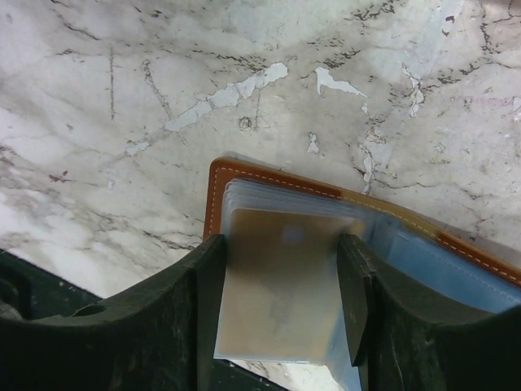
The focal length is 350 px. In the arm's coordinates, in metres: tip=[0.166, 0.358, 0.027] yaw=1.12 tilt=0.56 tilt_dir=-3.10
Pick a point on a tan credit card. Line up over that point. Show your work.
Tan credit card: pixel (281, 291)
Spot straight below the gripper: (283, 241)
Offset right in the picture ~ -0.002 m
Offset up in the picture ~ -0.025 m
Picture right, in the arm's axes = (cos(yaw), sin(yaw)) = (cos(1.12), sin(1.12)) = (0.436, 0.900)
Picture up, in the arm's axes = (-sin(yaw), cos(yaw)) = (-0.900, 0.436)
Move = offset right * picture right + offset up * picture up = -0.002 * (0.436, 0.900) + (-0.025) * (-0.900, 0.436) = (0.022, -0.013) m
New position = tip + move = (0.166, 0.358) + (0.022, -0.013) = (0.188, 0.345) m
Length of the move = sqrt(0.022**2 + (-0.013)**2) = 0.026 m
Lined up before moving (within 0.02 m)? 0.026 >= 0.02, so no
